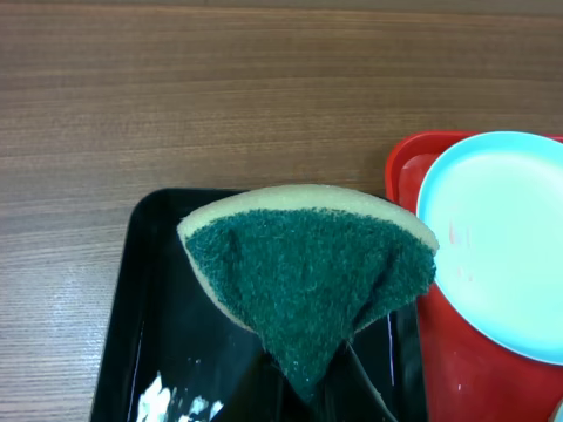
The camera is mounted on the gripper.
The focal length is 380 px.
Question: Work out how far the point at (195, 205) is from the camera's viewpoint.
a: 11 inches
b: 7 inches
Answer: a

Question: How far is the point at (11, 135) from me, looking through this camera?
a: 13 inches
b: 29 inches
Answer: a

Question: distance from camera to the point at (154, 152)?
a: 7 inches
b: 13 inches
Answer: b

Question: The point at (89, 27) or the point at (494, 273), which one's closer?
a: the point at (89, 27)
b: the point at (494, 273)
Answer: b

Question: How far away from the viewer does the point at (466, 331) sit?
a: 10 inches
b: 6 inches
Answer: a

